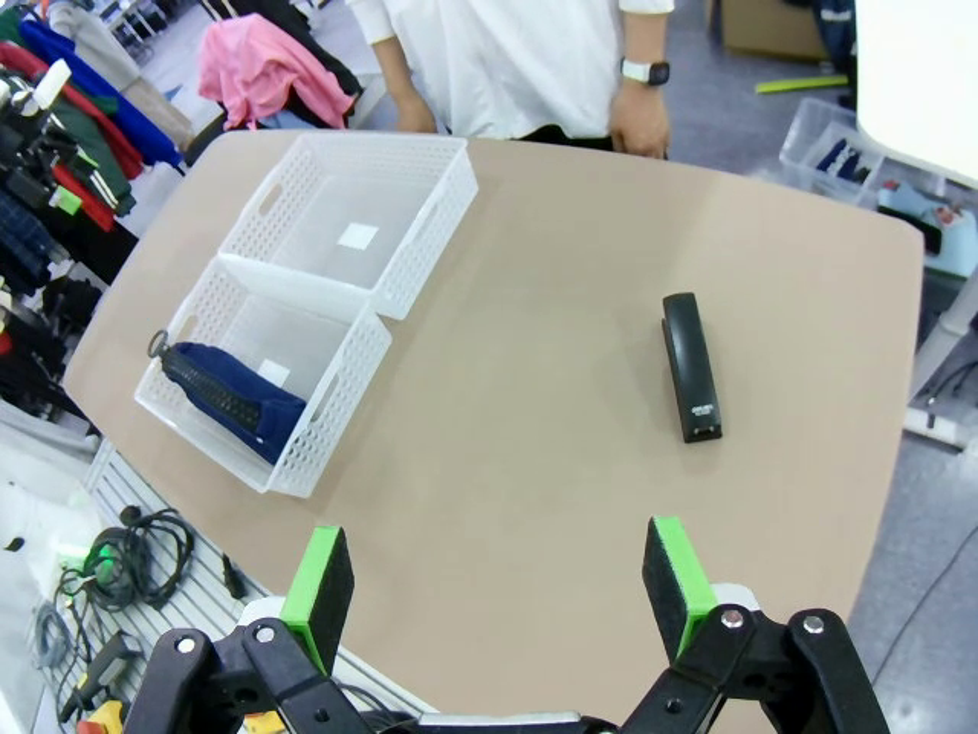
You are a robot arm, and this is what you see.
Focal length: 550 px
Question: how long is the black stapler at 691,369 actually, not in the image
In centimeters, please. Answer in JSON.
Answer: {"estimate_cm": 11.9}

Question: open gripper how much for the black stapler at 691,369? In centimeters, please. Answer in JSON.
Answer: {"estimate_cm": 3.1}

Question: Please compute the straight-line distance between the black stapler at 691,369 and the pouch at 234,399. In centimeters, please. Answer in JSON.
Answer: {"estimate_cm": 42.3}

